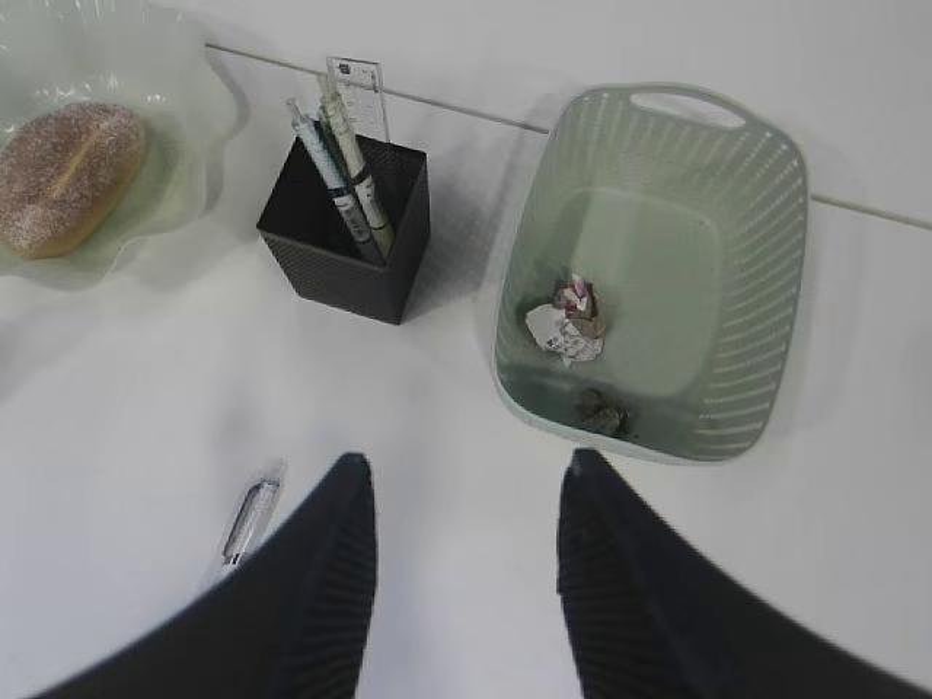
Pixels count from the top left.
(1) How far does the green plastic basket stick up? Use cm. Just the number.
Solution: 8.1
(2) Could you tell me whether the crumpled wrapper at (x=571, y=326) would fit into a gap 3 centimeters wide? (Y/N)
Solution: N.
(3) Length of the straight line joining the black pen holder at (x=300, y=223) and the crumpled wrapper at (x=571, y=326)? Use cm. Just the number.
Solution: 17.8
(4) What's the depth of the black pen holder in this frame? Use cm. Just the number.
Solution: 42.4
